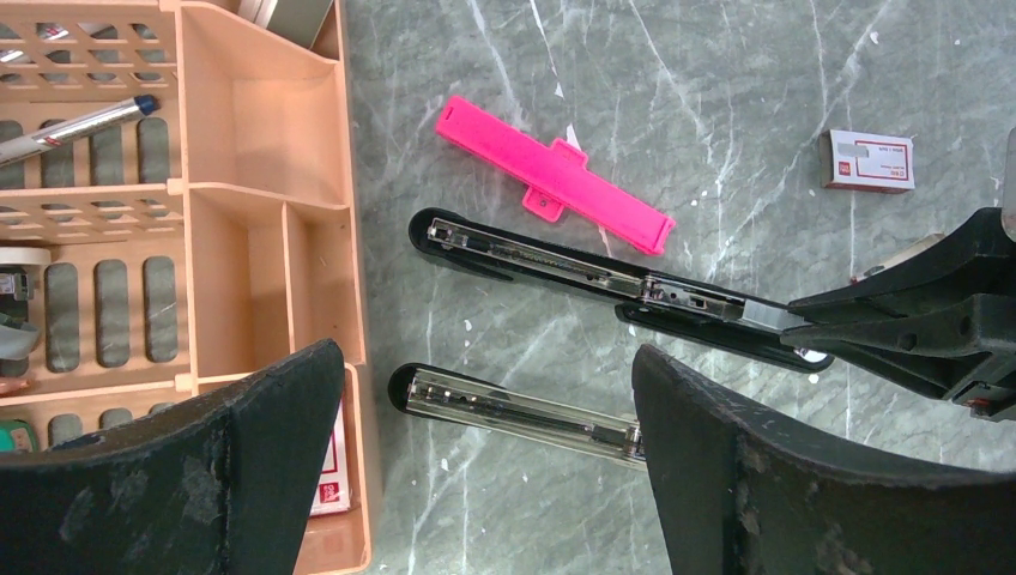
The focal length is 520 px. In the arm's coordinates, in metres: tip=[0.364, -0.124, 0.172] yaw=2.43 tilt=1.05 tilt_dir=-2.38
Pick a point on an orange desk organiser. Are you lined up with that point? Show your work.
Orange desk organiser: pixel (248, 218)
Where the gripper would land, going straight down: (447, 360)
Offset right in the image: about -0.106 m
Offset up in the image: about 0.068 m
Image right, in the arm's axes = (cos(yaw), sin(yaw)) = (cos(2.43), sin(2.43)) = (-0.757, 0.653)
Image up, in the arm's axes = (-sin(yaw), cos(yaw)) = (-0.653, -0.757)
Move = offset right * image right + offset up * image up = -0.106 * (-0.757, 0.653) + 0.068 * (-0.653, -0.757) = (0.036, -0.121) m
Target = tip + move = (0.364, -0.124) + (0.036, -0.121) = (0.400, -0.245) m
Distance to move = sqrt(0.036^2 + (-0.121)^2) = 0.126 m
Lined up (within 0.02 m)? 0.126 >= 0.02, so no
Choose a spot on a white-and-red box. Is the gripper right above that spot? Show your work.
White-and-red box: pixel (865, 161)
Where the gripper would land, going straight down: (447, 360)
Offset right in the image: about 0.289 m
Offset up in the image: about 0.144 m
Image right, in the arm's axes = (cos(yaw), sin(yaw)) = (cos(2.43), sin(2.43)) = (-0.757, 0.653)
Image up, in the arm's axes = (-sin(yaw), cos(yaw)) = (-0.653, -0.757)
Move = offset right * image right + offset up * image up = 0.289 * (-0.757, 0.653) + 0.144 * (-0.653, -0.757) = (-0.313, 0.080) m
Target = tip + move = (0.364, -0.124) + (-0.313, 0.080) = (0.051, -0.044) m
Distance to move = sqrt((-0.313)^2 + 0.080^2) = 0.323 m
Lined up (within 0.02 m)? 0.323 >= 0.02, so no
